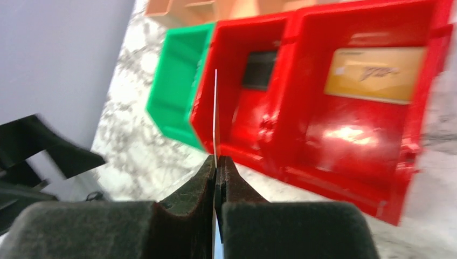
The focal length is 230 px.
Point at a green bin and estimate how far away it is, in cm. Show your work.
Location: (187, 40)
Opposite edges: (173, 139), (183, 27)
Span in the image = sqrt((183 - 173)^2 + (139 - 27)^2) = 112 px
True span ≈ 17.8 cm
Depth = focal length * true span / span in the image = 230 * 17.8 / 112 = 36.6 cm
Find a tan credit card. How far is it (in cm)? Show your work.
Location: (373, 73)
Opposite edges: (370, 99), (377, 48)
Span in the image = sqrt((377 - 370)^2 + (99 - 48)^2) = 51 px
True span ≈ 5.5 cm
Depth = focal length * true span / span in the image = 230 * 5.5 / 51 = 24.8 cm
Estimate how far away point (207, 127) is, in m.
0.324
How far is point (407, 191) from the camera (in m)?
0.166
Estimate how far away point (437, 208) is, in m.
0.201
